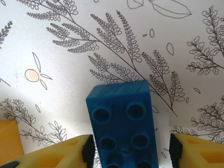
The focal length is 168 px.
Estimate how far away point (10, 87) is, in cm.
10.1
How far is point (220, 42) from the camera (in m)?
0.090
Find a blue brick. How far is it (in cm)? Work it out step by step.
Position in the image: (121, 121)
Edges: (94, 137), (154, 130)
Size in pixels = √((154 - 94)² + (137 - 130)²) = 60 px
Real size ≈ 3.2 cm
Distance = focal length · real size / size in pixels = 168 · 3.2 / 60 = 9.0 cm
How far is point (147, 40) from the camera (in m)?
0.091
